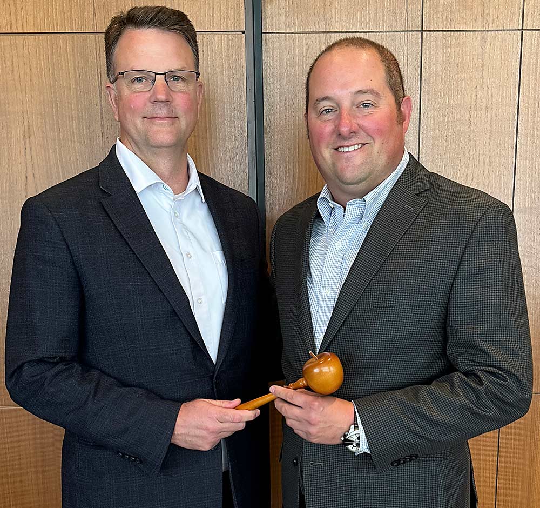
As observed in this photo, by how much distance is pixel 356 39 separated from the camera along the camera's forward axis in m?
1.49

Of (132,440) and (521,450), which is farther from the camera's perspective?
(521,450)

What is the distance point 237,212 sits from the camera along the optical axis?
1.76 m

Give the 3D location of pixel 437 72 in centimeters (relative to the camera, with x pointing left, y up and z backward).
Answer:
(-55, 60, -201)

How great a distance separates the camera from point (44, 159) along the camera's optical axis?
6.68 feet

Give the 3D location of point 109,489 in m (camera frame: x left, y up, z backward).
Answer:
(0.39, -0.57, -1.47)

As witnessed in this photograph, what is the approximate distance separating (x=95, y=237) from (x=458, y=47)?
1319 mm

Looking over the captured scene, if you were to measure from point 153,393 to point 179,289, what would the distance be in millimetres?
258

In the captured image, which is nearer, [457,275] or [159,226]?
[457,275]

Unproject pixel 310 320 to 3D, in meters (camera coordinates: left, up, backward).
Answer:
(-0.10, -0.16, -1.47)

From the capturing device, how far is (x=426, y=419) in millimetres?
1290

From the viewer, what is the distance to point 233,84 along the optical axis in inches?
80.0

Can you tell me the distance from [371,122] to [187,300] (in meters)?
0.61

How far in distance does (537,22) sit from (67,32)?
152 cm

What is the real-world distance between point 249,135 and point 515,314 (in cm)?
110

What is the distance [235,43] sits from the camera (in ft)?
6.57

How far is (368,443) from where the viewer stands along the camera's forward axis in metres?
1.30

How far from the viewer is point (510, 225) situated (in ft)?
4.35

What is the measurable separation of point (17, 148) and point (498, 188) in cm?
162

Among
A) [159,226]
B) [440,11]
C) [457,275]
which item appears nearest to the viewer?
[457,275]

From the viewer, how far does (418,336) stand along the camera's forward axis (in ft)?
4.45

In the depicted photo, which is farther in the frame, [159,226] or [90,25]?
[90,25]

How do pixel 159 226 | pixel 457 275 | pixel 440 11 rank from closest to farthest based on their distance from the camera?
1. pixel 457 275
2. pixel 159 226
3. pixel 440 11
